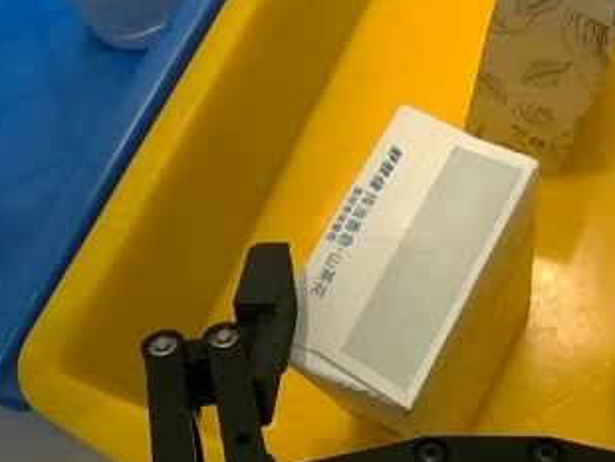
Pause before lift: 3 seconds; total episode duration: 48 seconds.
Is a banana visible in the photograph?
No, there is no banana visible in the photograph.
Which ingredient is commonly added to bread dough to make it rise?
Yeast
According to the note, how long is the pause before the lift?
The pause before the lift is 3 seconds.
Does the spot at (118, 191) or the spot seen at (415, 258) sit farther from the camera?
spot at (118, 191)
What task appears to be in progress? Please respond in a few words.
Grasping a box in a bin
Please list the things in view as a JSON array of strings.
["black gripper", "white box with printed text", "tan leaf-patterned package", "yellow bin", "blue bin", "clear round-bottomed container"]
